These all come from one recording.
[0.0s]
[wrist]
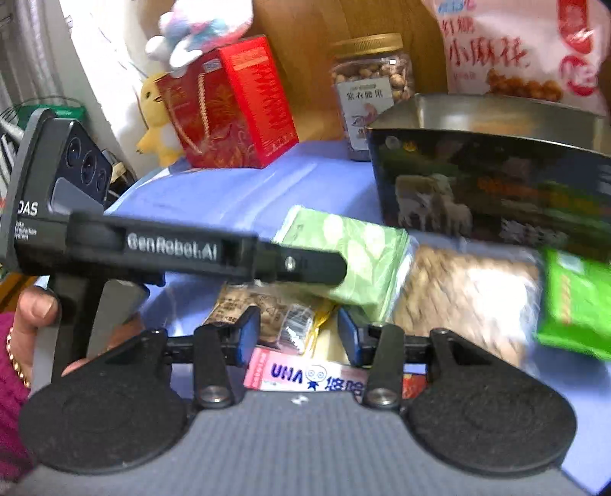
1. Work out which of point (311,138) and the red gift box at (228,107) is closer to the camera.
red gift box at (228,107)
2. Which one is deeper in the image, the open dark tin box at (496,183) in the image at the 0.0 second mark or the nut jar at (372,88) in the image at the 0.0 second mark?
nut jar
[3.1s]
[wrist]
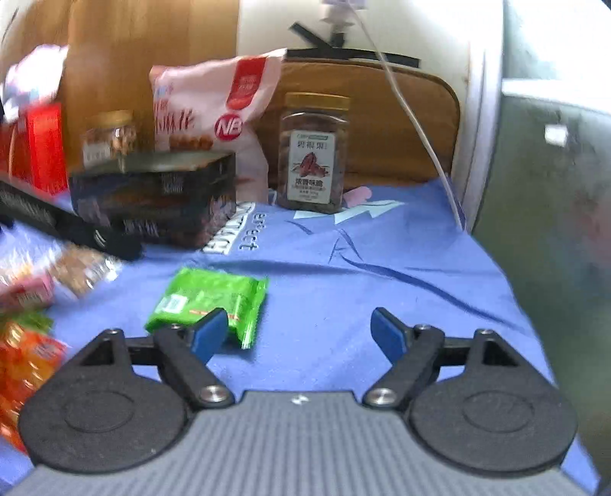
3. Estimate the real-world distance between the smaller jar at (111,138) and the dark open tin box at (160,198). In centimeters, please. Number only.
25
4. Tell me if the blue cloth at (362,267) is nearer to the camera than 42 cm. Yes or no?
Yes
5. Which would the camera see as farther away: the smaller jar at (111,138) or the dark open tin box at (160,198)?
smaller jar
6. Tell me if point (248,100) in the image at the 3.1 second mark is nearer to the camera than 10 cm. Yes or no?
No
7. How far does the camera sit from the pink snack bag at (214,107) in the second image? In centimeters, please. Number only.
37
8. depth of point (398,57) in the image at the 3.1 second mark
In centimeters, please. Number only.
38
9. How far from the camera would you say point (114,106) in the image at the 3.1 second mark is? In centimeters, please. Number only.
43
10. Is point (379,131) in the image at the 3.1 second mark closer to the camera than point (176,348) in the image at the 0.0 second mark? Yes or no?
No
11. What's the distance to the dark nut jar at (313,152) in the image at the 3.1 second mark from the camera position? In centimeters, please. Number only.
36
